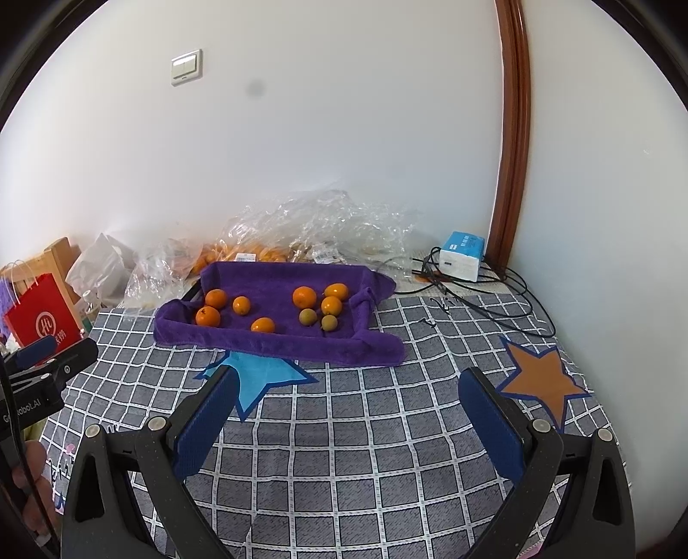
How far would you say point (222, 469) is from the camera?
21.2 cm

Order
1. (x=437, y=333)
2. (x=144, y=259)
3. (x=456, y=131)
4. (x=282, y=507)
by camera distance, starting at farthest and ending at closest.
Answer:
(x=456, y=131) > (x=144, y=259) > (x=437, y=333) > (x=282, y=507)

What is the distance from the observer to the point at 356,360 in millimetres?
343

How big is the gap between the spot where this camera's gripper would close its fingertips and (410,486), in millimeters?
183

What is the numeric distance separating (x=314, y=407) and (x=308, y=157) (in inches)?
20.13

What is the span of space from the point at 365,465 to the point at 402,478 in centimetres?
4.1

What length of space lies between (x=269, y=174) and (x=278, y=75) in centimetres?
24.8

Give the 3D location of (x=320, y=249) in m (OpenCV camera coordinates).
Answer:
(-0.059, -0.090, 0.541)

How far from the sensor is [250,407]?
28.5cm

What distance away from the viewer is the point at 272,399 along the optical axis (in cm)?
29.8

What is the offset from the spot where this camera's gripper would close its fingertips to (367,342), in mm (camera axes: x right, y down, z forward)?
(23, 27, 209)

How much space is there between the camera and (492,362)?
13.24 inches

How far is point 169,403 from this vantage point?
0.270 m

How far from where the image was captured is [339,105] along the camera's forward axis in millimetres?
483

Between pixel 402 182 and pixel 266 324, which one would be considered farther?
pixel 402 182

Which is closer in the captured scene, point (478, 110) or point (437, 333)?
point (437, 333)

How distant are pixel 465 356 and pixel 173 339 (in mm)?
454

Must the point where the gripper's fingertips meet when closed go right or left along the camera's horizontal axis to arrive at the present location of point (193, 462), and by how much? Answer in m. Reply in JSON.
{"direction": "left", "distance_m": 0.052}

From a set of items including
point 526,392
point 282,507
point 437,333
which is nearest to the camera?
point 282,507

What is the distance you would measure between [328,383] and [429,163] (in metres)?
0.531

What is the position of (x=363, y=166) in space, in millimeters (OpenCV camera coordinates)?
(34, -291, 559)

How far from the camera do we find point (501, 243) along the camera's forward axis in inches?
24.46

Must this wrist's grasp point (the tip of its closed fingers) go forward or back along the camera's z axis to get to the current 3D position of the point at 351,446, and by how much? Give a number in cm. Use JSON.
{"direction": "forward", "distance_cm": 11.9}

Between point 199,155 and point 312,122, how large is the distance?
28.9cm

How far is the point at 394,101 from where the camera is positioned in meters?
0.479

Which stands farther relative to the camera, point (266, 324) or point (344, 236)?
point (344, 236)

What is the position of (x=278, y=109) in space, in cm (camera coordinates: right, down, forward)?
(-15.8, -41.3, 47.8)
